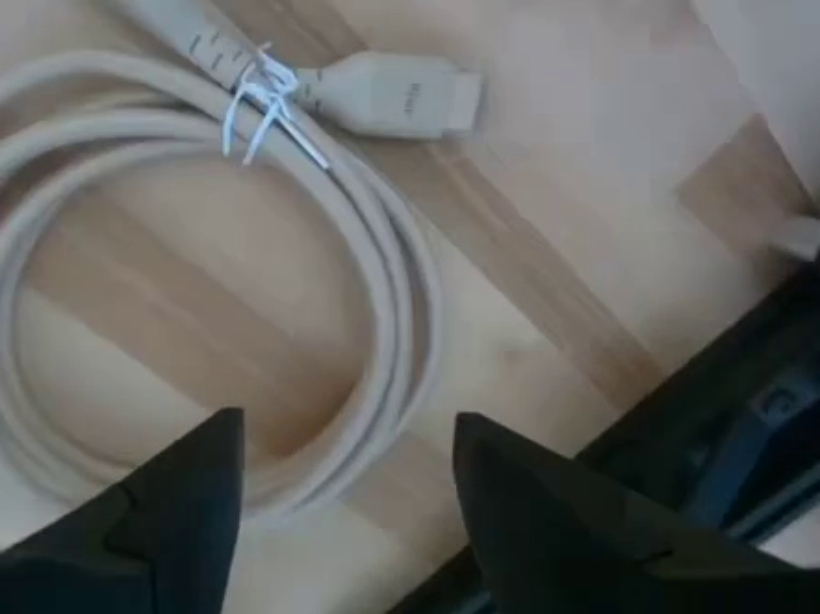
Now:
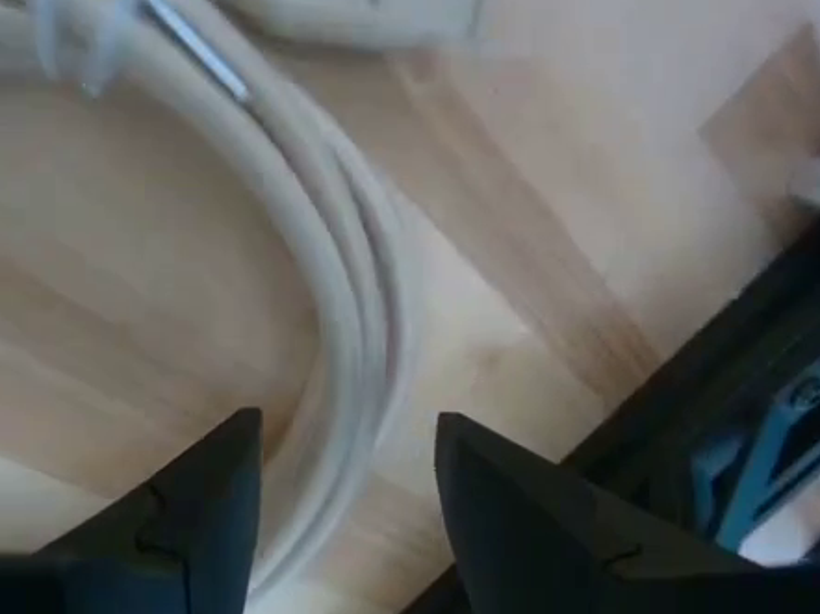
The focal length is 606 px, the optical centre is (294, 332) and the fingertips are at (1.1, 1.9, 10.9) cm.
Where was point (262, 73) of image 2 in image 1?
[339, 156]
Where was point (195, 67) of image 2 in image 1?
[302, 153]
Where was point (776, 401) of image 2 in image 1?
[750, 406]
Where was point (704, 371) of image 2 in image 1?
[696, 382]
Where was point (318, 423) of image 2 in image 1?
[363, 390]
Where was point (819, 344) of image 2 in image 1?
[786, 362]
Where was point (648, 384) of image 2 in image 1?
[654, 393]
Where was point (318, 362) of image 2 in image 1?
[369, 346]
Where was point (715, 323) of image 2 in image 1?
[712, 346]
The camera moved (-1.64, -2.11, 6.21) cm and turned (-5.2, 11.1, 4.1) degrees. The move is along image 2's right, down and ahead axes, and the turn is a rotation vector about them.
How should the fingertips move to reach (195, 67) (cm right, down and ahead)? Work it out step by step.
Same point in image 1: (302, 153)
Lens distortion: small, but the parallax is too slight for a reliable depth
Estimated depth ≈ 9.1 cm
Right of the camera = (x − centre x) × depth ÷ focal length = (195 − 294) × 9.1 ÷ 606 = -1.5 cm
Down from the camera = (y − centre y) × depth ÷ focal length = (67 − 332) × 9.1 ÷ 606 = -4.0 cm
Offset = (right, down, depth) − fingertips = (-1.5, -4.0, 9.1) − (1.1, 1.9, 10.9) = (-2.6, -5.9, -1.8) cm
If I closed now, would that point be between the fingertips? no
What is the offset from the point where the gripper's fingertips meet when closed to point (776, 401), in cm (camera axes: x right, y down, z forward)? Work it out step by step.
Same point in image 1: (750, 406)
Lens distortion: small
Corrected for the turn = (750, 406) rotated by (5.2, -11.1, -4.1) degrees = (588, 320)
Parallax in x = 588 − 776 = -188 px
Pixels from centre = 588 − 294 = 294 px
Depth = (focal length × move right − pixels from centre × move ahead) ÷ parallax = (606 × (-1.64) − 294 × 6.21) ÷ (-188) = (-993.84 − 1825.74) ÷ (-188) = -2819.58 ÷ (-188) = 15.0 cm
Right of the camera ≈ 12.1 cm
Down from the camera ≈ 1.7 cm
Offset = (right, down, depth) − fingertips = (12.1, 1.7, 15.0) − (1.1, 1.9, 10.9) = (11.0, -0.2, 4.1) cm
If I closed now, would that point be between the fingertips? no
